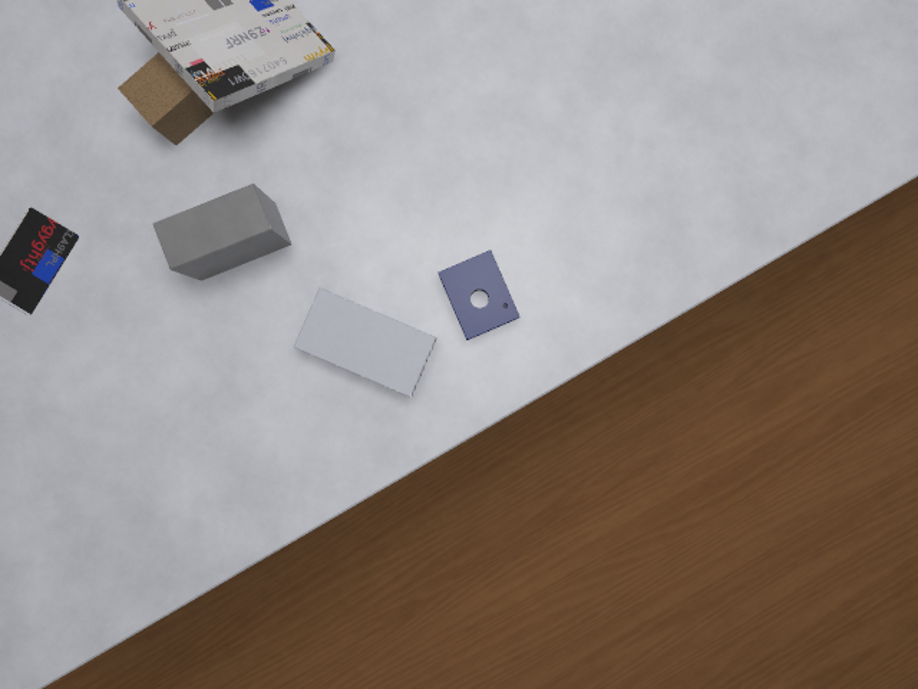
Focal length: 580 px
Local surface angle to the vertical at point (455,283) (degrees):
90°
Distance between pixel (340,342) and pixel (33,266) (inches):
12 in
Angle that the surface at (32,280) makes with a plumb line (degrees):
90°
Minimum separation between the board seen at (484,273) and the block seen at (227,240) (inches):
5 in
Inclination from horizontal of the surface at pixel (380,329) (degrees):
0°
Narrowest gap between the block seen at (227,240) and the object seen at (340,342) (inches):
2 in
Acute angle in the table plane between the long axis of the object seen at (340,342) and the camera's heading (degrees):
67°
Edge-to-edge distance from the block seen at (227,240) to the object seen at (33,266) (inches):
4 in
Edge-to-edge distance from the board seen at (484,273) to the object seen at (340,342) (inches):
1 in
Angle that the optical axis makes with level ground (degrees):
88°
